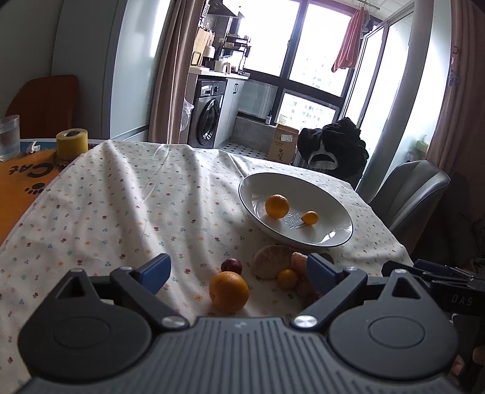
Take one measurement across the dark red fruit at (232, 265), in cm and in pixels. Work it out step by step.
Actual size ≈ 2.4 cm
Edge pixels: (221, 263), (242, 267)
Apparent size = √((242 − 221)² + (267 − 263)²) = 21 px
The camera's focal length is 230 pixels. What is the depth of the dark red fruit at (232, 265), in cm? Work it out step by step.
Distance from the camera = focal length × actual size / apparent size = 230 × 2.4 / 21 = 26.3 cm
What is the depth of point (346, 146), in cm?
115.4
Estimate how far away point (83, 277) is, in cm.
7.3
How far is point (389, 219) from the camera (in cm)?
106.4
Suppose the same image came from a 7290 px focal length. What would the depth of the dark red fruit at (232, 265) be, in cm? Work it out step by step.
Distance from the camera = focal length × actual size / apparent size = 7290 × 2.4 / 21 = 833.1 cm
